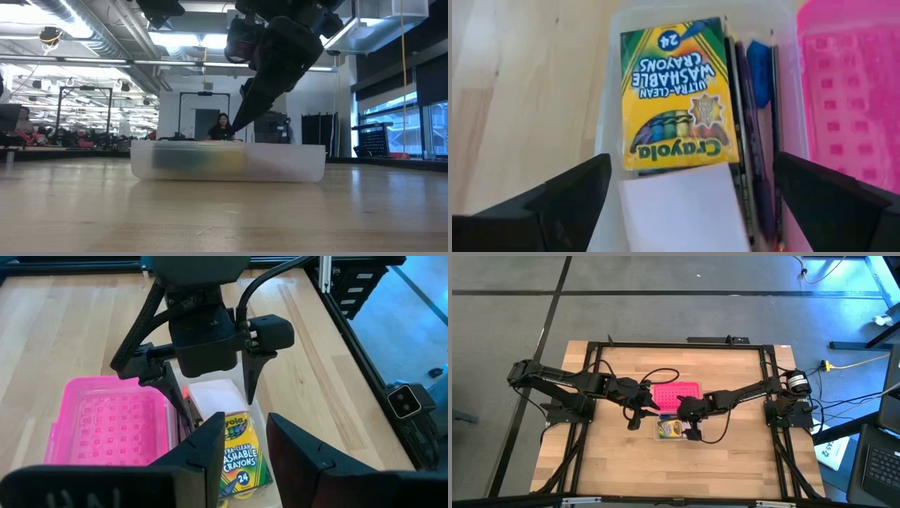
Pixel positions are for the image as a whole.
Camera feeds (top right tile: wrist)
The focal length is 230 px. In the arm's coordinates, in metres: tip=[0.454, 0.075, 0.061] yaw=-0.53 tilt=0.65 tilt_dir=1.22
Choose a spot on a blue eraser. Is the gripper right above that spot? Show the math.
Blue eraser: at (758, 54)
Spot straight below the gripper: (698, 167)
Gap right in the image ~ 0.049 m
Gap up in the image ~ 0.089 m
Image right, in the arm's axes = (cos(yaw), sin(yaw)) = (cos(-0.53), sin(-0.53)) = (0.863, -0.506)
Image up, in the arm's axes = (-sin(yaw), cos(yaw)) = (0.506, 0.863)
Move = gap right * image right + gap up * image up = 0.049 * (0.863, -0.506) + 0.089 * (0.506, 0.863) = (0.087, 0.052) m
Goal = tip + move = (0.454, 0.075) + (0.087, 0.052) = (0.541, 0.127) m
Distance to move = sqrt(0.087**2 + 0.052**2) = 0.101 m
Lined up (within 0.02 m)? 0.101 >= 0.02, so no
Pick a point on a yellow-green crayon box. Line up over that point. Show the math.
Yellow-green crayon box: at (676, 98)
Spot straight below the gripper: (698, 167)
Gap right in the image ~ -0.012 m
Gap up in the image ~ 0.043 m
Image right, in the arm's axes = (cos(yaw), sin(yaw)) = (cos(-0.53), sin(-0.53)) = (0.863, -0.506)
Image up, in the arm's axes = (-sin(yaw), cos(yaw)) = (0.506, 0.863)
Move = gap right * image right + gap up * image up = -0.012 * (0.863, -0.506) + 0.043 * (0.506, 0.863) = (0.011, 0.043) m
Goal = tip + move = (0.454, 0.075) + (0.011, 0.043) = (0.465, 0.118) m
Distance to move = sqrt(0.011**2 + 0.043**2) = 0.044 m
Lined up to begin with (within 0.02 m)? 0.044 >= 0.02, so no
